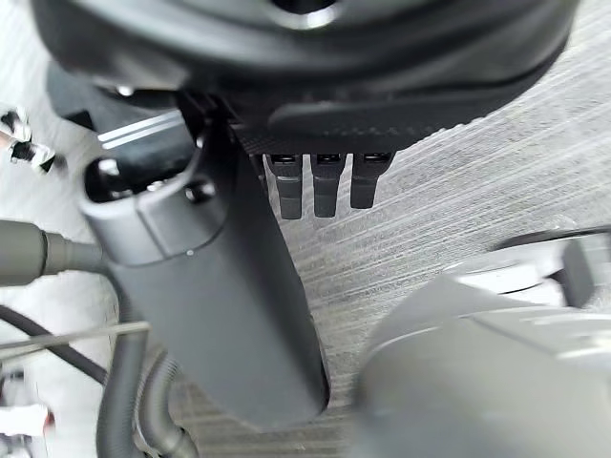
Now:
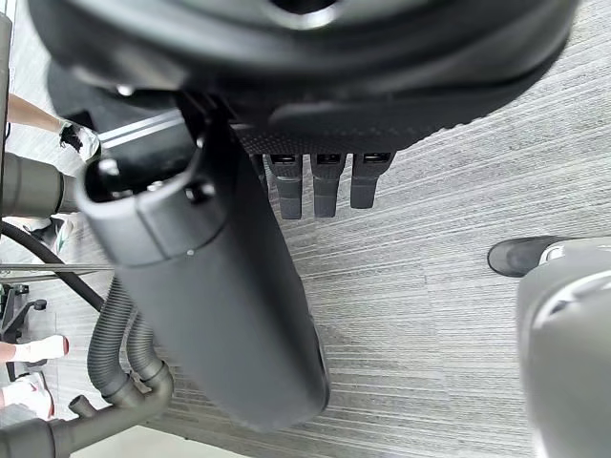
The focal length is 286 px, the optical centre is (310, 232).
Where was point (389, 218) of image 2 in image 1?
[400, 227]
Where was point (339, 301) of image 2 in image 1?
[360, 323]
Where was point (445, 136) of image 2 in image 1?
[444, 137]
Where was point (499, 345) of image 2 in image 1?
hidden
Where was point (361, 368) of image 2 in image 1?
hidden
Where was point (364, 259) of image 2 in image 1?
[380, 274]
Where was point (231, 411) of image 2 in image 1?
on the gripper
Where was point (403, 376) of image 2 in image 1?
hidden
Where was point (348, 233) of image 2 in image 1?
[359, 249]
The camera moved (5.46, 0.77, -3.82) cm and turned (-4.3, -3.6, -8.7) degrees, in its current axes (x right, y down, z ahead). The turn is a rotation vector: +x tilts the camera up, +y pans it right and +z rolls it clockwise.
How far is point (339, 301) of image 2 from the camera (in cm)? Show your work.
Match in image 1: (360, 323)
Lens distortion: small
With the camera's turn undone = (360, 323) rotated by (4.3, 3.6, 8.7) degrees = (365, 309)
Disparity in x = 365 − 339 = 26 px
Pixels from centre = 365 − 310 = 55 px
Depth = (focal length × move right − pixels from centre × move ahead) ÷ disparity = (286 × 5.46 − 55 × (-3.82)) ÷ 26 = (1561.56 − (-210.1)) ÷ 26 = 1771.66 ÷ 26 = 68.1 cm
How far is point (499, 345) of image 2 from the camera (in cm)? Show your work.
Match in image 1: hidden, so can't triangulate
Depth by eye ≈ 51.6 cm
